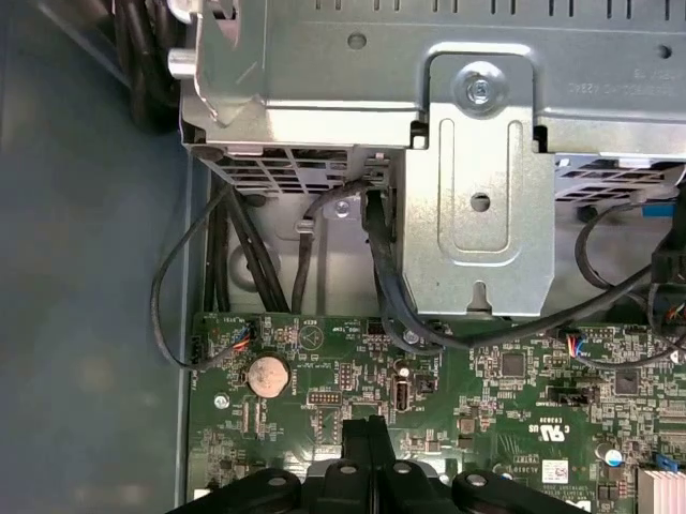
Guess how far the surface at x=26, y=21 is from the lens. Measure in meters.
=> 0.103 meters.
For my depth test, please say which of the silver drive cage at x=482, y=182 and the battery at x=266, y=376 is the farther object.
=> The battery.
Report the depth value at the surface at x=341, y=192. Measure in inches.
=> 7.8 inches.
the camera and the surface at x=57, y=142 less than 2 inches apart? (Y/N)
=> N.
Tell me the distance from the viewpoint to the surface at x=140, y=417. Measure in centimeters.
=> 16.8 centimeters.
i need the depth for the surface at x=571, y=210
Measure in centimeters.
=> 23.3 centimeters.
